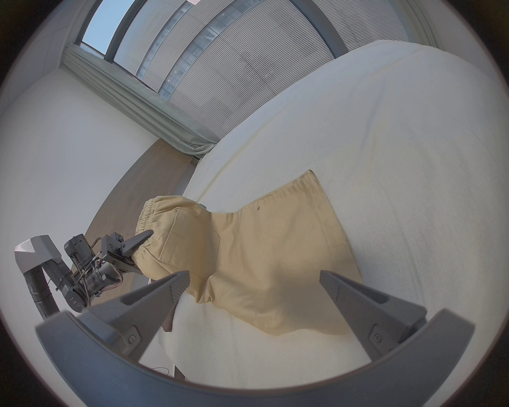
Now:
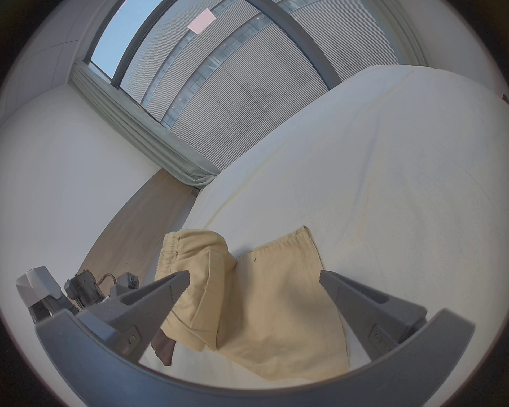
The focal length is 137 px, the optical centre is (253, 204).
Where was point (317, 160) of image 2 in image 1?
[321, 117]
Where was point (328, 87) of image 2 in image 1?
[335, 56]
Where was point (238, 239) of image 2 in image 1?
[240, 194]
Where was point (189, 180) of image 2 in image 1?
[188, 149]
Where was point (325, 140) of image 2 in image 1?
[330, 100]
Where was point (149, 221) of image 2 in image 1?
[149, 191]
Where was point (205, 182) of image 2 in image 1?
[205, 151]
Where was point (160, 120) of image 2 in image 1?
[157, 90]
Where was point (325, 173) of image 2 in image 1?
[330, 126]
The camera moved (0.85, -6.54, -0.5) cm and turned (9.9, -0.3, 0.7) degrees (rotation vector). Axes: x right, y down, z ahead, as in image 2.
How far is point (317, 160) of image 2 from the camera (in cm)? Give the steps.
Same point in image 1: (321, 117)
Lens distortion: too large to triangulate
Estimated depth ≈ 37.2 cm
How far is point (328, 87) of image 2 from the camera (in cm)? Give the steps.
Same point in image 1: (335, 56)
Lens distortion: too large to triangulate
Estimated depth ≈ 80.0 cm
